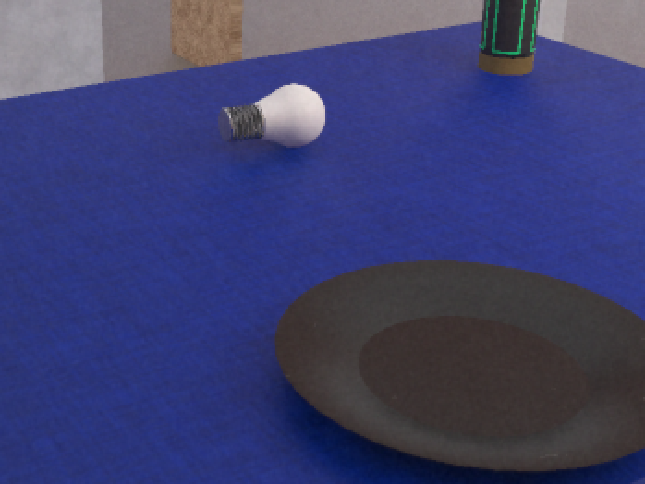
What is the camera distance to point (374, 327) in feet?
1.901

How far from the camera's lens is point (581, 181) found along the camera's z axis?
78.3 cm

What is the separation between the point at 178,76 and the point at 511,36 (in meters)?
0.290

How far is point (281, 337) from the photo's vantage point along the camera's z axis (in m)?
0.545

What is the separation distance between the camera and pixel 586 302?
1.955ft

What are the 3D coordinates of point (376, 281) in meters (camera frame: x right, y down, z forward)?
(0.028, 0.021, 0.607)

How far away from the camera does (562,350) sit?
0.572m

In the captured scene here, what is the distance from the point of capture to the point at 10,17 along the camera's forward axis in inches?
107.65

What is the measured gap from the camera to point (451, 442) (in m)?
0.484

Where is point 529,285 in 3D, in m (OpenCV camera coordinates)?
(0.107, 0.022, 0.611)

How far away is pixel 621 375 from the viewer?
21.32 inches

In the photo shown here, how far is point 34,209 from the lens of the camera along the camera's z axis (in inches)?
27.81

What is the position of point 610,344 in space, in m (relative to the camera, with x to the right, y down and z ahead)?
(0.136, 0.048, 0.565)
